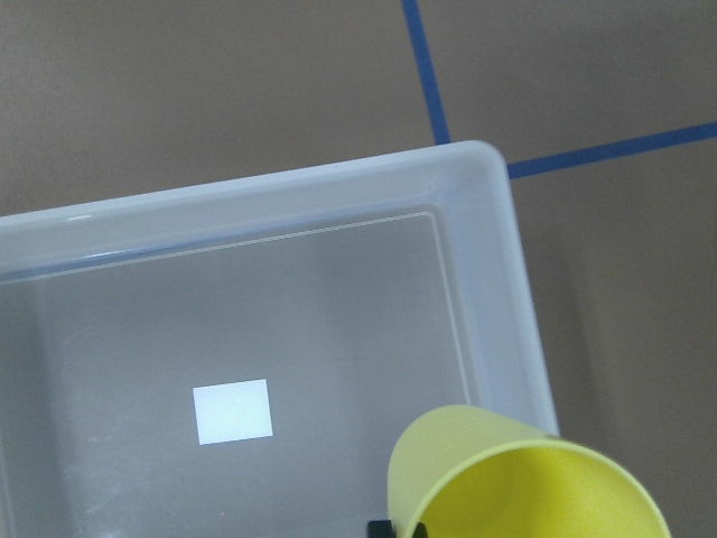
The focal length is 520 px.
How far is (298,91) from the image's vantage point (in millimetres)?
332

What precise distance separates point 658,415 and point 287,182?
0.903 ft

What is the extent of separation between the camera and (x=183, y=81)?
1.083ft

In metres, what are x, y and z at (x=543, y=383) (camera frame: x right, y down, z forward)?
(0.084, 0.051, 0.237)

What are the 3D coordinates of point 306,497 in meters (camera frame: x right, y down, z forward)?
(-0.032, 0.138, 0.320)

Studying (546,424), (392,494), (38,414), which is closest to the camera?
(392,494)

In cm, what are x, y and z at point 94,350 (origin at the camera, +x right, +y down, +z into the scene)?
(-16.3, 4.8, 32.1)

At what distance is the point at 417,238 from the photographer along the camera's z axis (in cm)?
33.0

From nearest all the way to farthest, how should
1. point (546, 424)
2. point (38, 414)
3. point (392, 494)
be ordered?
point (392, 494) → point (546, 424) → point (38, 414)

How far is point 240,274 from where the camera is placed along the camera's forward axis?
1.068 ft

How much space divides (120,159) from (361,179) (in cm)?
17.1

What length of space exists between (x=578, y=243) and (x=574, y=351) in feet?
0.225

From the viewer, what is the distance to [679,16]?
0.342 meters

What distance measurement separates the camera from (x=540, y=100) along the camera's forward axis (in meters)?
0.337

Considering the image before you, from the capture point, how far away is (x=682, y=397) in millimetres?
331

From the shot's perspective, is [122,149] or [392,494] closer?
[392,494]

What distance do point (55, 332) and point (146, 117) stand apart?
0.145 meters

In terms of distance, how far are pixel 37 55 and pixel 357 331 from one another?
26.8 centimetres

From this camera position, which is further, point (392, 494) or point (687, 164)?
point (687, 164)

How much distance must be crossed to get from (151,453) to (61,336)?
91mm

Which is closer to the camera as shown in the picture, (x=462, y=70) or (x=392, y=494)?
(x=392, y=494)

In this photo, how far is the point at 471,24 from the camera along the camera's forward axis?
1.108ft

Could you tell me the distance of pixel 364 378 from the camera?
32.5 cm
